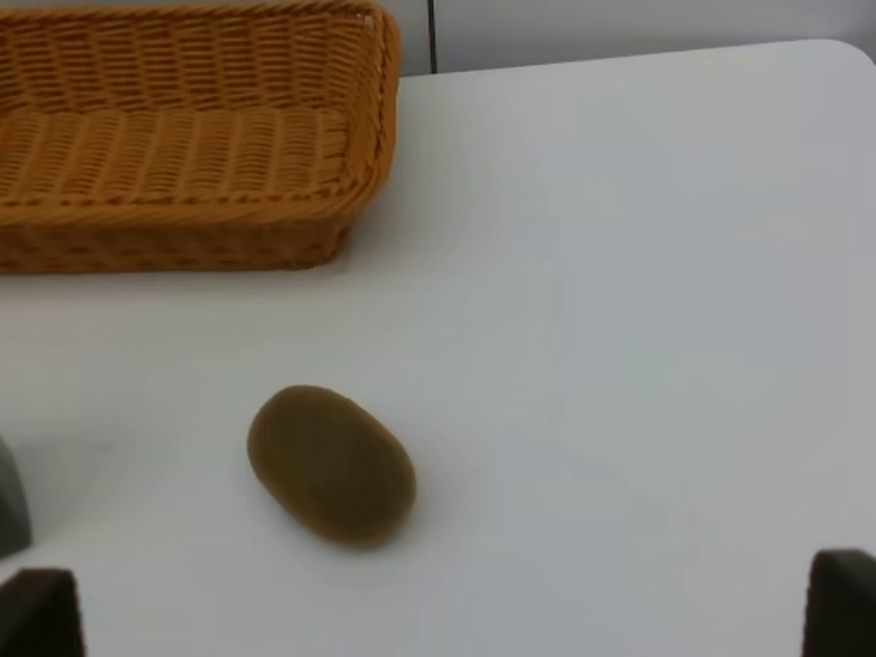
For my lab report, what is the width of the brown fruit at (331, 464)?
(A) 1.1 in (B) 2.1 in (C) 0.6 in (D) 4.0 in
(B) 2.1 in
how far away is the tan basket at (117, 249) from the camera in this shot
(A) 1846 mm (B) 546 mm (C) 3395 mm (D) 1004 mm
(B) 546 mm
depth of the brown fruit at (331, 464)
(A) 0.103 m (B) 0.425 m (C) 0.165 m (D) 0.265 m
(B) 0.425 m
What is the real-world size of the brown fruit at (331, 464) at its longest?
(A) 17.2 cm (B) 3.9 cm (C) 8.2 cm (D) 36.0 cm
(C) 8.2 cm
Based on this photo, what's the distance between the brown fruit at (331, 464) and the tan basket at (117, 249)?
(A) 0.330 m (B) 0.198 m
(B) 0.198 m
